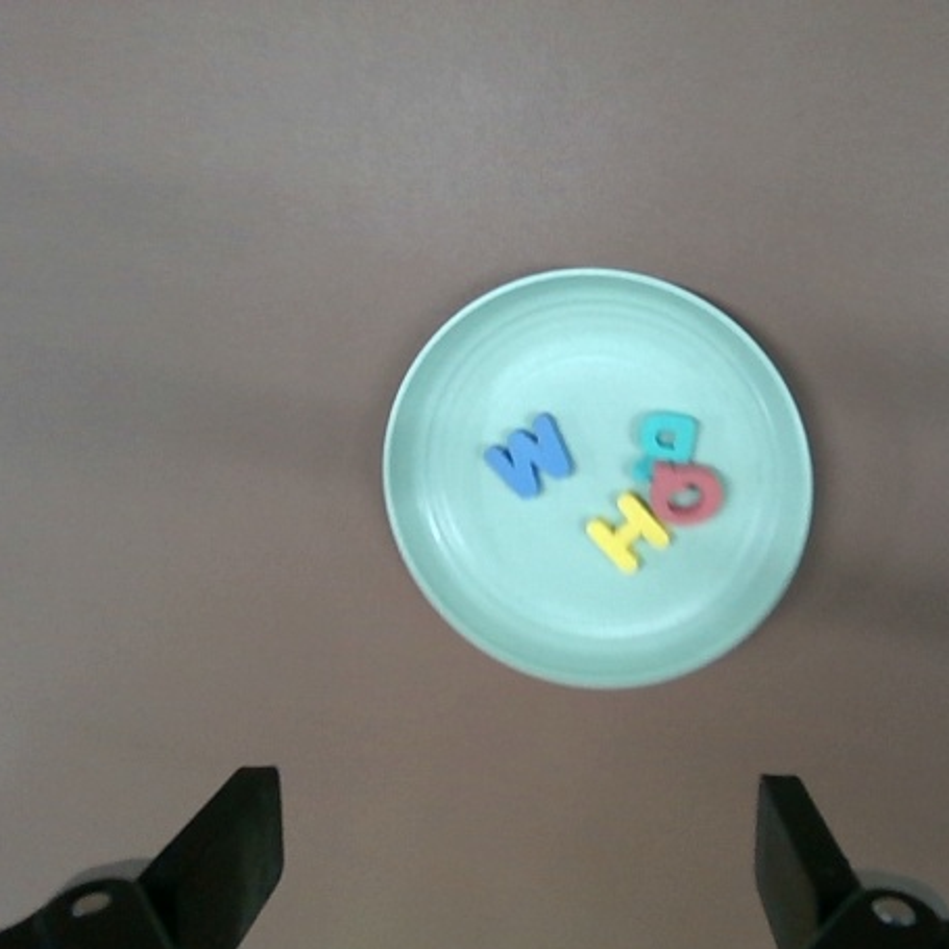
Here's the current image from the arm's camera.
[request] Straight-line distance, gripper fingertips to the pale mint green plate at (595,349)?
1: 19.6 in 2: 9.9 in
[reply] 2
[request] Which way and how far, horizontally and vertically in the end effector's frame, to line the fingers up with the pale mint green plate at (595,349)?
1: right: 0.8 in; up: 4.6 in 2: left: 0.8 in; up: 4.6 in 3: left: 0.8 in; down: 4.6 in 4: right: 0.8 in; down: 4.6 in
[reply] 1
